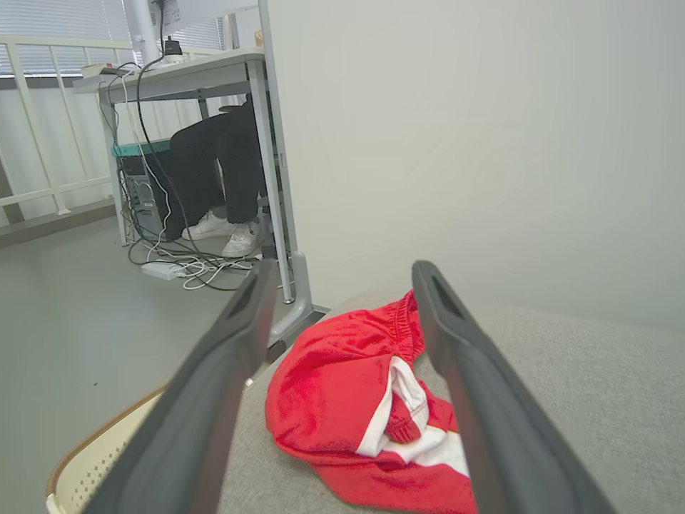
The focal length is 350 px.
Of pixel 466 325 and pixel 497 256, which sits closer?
pixel 466 325

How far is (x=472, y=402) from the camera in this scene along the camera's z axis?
6.5 cm

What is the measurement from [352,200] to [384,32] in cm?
34.6

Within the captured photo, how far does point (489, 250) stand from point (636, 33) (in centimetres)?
40.7

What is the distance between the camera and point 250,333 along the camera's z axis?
8.2 cm

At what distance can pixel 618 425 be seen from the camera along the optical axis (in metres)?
0.249

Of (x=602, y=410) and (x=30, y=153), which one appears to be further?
(x=30, y=153)

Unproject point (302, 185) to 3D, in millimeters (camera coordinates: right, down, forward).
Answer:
(-99, -180, 879)

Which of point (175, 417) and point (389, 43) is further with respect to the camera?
point (389, 43)

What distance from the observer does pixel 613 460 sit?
225mm

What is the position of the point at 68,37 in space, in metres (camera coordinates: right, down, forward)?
(-1.666, -1.337, 2.065)

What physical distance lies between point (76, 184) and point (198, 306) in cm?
179.7

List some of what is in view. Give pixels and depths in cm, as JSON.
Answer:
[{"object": "desk", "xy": [184, 68], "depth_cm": 106.8}]

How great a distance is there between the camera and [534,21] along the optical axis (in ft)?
1.691

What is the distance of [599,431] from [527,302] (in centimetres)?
48.2

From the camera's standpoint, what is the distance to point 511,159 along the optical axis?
1.997 feet

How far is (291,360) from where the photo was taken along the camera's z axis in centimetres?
29.5

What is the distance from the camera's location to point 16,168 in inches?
82.79
